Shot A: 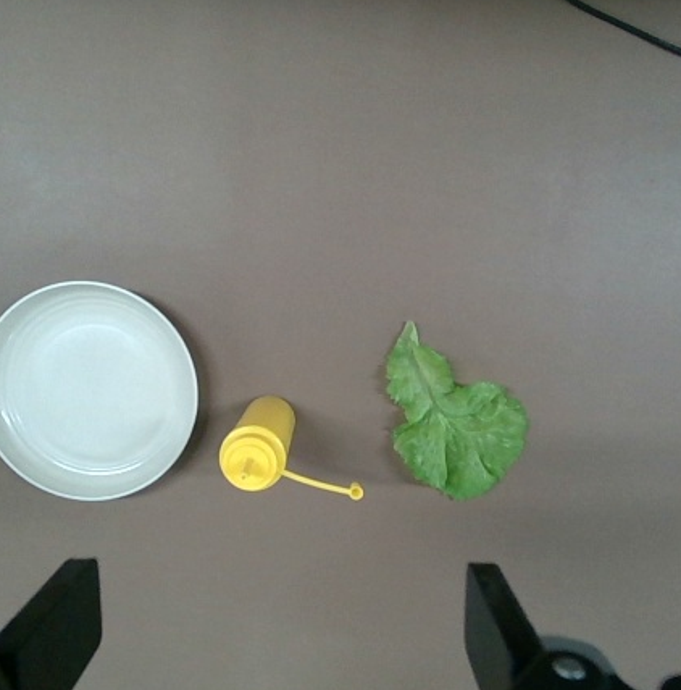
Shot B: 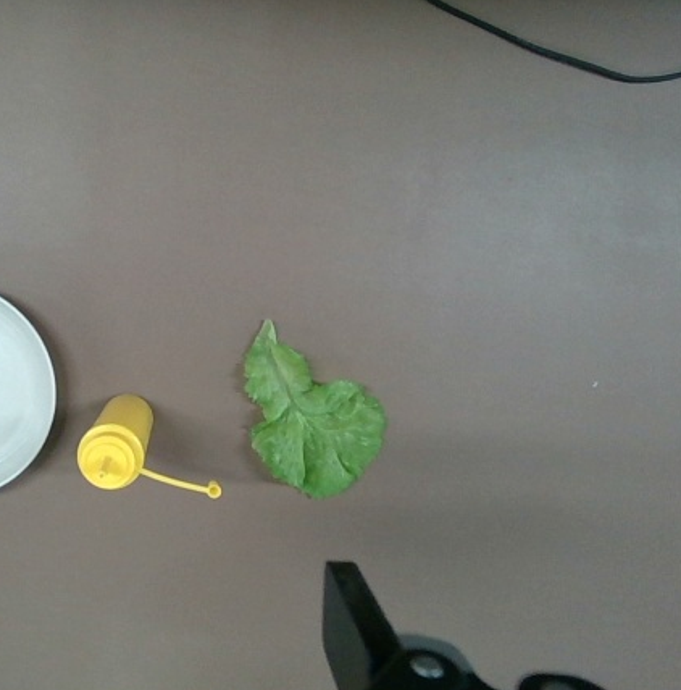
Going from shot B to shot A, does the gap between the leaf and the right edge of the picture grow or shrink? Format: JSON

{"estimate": "shrink"}

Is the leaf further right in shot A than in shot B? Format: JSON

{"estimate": "yes"}

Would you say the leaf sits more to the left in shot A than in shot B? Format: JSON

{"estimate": "no"}

